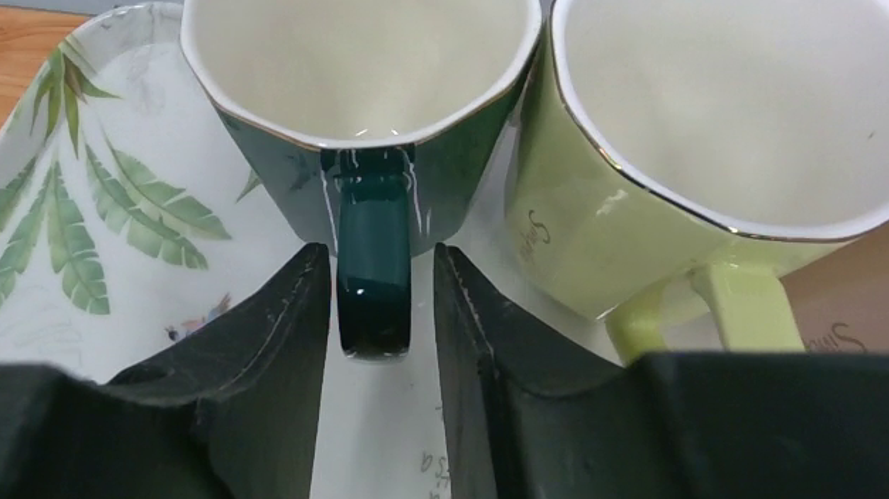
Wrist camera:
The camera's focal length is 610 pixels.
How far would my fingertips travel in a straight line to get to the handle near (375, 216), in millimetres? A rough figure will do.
approx. 25 mm

